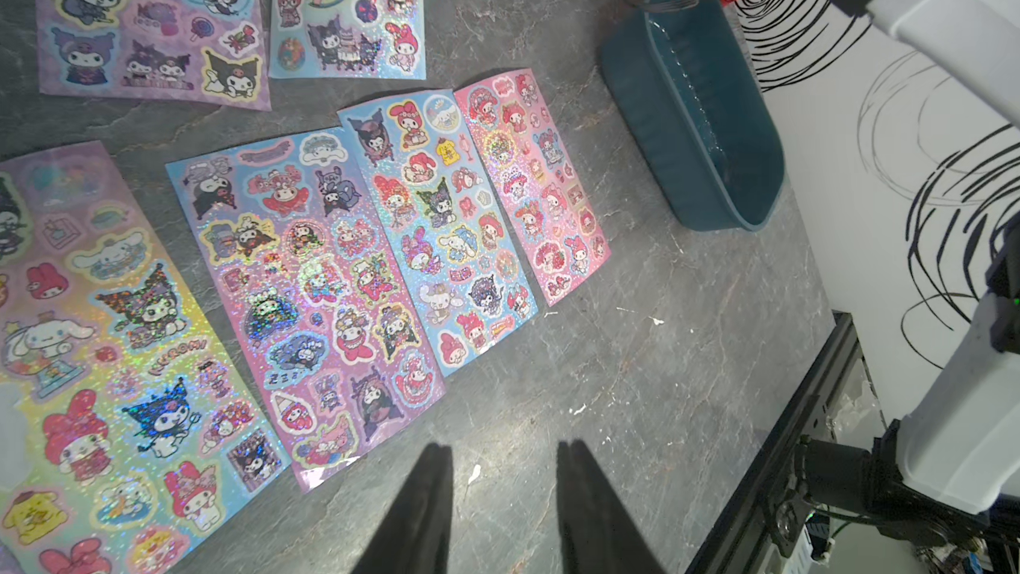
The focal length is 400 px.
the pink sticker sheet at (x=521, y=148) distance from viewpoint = 31.8 cm
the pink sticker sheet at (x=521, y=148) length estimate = 17.0 cm
